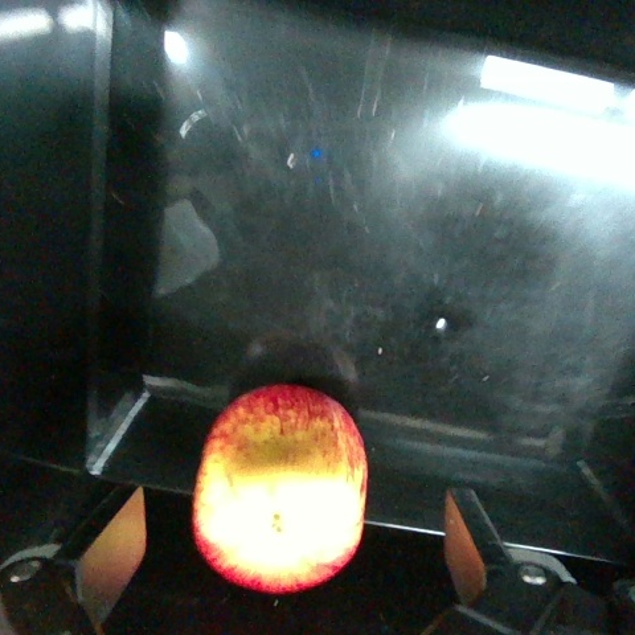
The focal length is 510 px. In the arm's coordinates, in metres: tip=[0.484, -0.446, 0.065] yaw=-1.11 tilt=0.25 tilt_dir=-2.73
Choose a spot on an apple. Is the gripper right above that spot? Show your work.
Apple: at (279, 492)
Spot straight below the gripper: (299, 473)
Gap right in the picture ≈ -0.007 m
Gap up in the picture ≈ -0.005 m
Picture right, in the arm's axes = (cos(yaw), sin(yaw)) = (cos(-1.11), sin(-1.11)) = (0.445, -0.896)
Picture up, in the arm's axes = (-sin(yaw), cos(yaw)) = (0.896, 0.445)
Move = gap right · picture right + gap up · picture up = -0.007 · (0.445, -0.896) + (-0.005) · (0.896, 0.445) = (-0.008, 0.004) m
Goal = tip + move = (0.484, -0.446) + (-0.008, 0.004) = (0.476, -0.442) m
Distance to move = √((-0.008)² + 0.004²) = 0.009 m
Lined up (within 0.02 m)? 0.009 < 0.02, so yes
